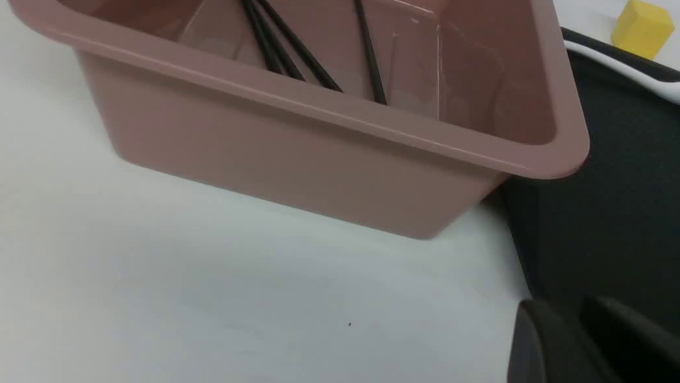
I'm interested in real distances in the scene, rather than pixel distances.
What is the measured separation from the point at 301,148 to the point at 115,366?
106mm

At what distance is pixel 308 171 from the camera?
253 mm

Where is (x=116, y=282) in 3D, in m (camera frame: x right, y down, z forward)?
(-0.089, 0.036, 0.235)

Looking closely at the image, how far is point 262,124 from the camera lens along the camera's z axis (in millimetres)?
229

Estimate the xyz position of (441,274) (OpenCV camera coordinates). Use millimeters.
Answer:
(49, 40, 282)

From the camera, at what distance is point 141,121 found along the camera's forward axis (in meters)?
0.243

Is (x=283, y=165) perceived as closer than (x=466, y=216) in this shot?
Yes

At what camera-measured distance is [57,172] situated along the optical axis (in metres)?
0.264

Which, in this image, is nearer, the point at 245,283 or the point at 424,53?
the point at 245,283

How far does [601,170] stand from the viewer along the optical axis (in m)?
0.370

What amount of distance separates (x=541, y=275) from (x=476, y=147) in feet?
0.358

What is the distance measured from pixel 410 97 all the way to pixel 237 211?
0.153 m

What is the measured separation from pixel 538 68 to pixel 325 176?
11.1 cm

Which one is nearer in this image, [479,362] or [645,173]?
[479,362]

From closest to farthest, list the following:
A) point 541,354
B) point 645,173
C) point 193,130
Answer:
point 541,354 → point 193,130 → point 645,173

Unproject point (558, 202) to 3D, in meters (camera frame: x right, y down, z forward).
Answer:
(0.124, 0.006, 0.335)

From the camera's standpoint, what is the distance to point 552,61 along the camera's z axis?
0.272 metres

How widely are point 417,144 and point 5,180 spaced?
177 mm

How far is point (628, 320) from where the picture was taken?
0.105m

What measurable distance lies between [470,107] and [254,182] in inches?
5.61

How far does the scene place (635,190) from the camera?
0.365 meters

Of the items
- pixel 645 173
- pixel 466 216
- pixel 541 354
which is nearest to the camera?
pixel 541 354

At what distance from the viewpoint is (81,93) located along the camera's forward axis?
0.301 m
